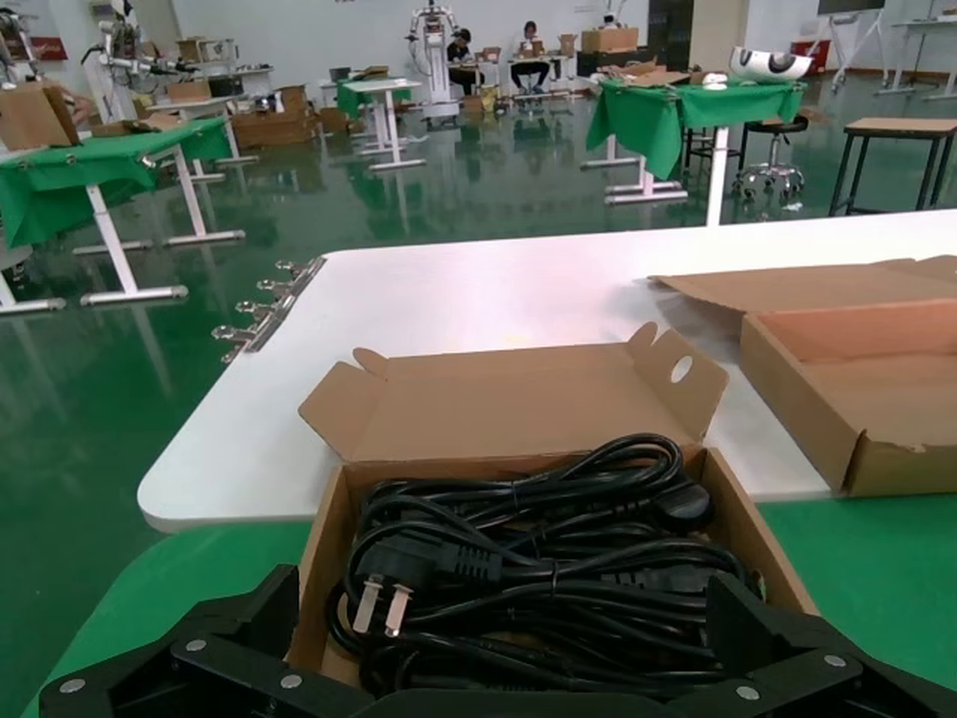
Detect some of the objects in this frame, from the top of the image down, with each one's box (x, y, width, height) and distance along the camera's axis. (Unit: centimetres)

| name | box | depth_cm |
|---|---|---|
| white robot | [407, 0, 52, 127] | 598.2 |
| white robot | [81, 0, 113, 123] | 535.3 |
| open cardboard box | [582, 27, 58, 25] | 421.9 |
| green cloth | [588, 79, 216, 99] | 263.8 |
| green cloth | [336, 79, 75, 41] | 512.8 |
| green cloth | [0, 117, 230, 131] | 263.6 |
| wooden stool | [830, 118, 127, 99] | 221.4 |
| open cardboard box | [742, 299, 215, 198] | 45.0 |
| open cardboard box | [289, 325, 526, 360] | 44.1 |
| black power cable | [326, 434, 434, 266] | 29.1 |
| green cloth | [760, 497, 197, 193] | 32.4 |
| green cloth | [46, 524, 265, 160] | 37.0 |

